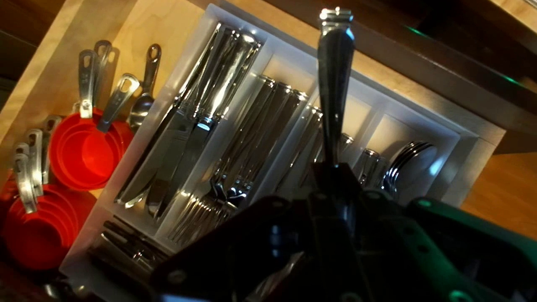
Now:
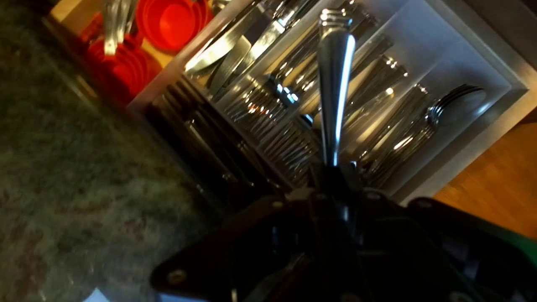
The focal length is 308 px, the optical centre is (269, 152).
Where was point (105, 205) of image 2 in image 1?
out of view
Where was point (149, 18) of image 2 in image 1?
[65, 161]
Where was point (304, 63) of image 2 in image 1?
[240, 159]
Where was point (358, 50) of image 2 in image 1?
[292, 129]
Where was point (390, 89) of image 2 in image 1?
hidden
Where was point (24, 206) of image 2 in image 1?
out of view
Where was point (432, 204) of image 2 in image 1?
on the gripper
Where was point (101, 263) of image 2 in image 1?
out of view
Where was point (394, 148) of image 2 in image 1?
hidden
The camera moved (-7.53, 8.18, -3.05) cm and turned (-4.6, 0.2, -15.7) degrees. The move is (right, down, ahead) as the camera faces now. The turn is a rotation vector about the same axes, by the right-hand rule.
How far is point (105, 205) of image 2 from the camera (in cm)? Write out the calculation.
Same point in image 1: out of view, so can't triangulate
Depth by eye: about 25.7 cm
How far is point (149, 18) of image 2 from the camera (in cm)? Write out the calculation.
Same point in image 1: (65, 161)
Lens distortion: small
Corrected for the turn = (65, 161) rotated by (4.6, -0.2, 15.7) degrees = (70, 80)
Parallax in x = 70 - 149 = -79 px
Pixels from centre = 70 - 269 = -199 px
Depth = (focal length * move right - pixels from centre * move ahead) / parallax = (308 * (-7.53) - (-199) * (-3.05)) / (-79) = (-2319.24 - 606.95) / (-79) = -2926.19 / (-79) = 37.0 cm
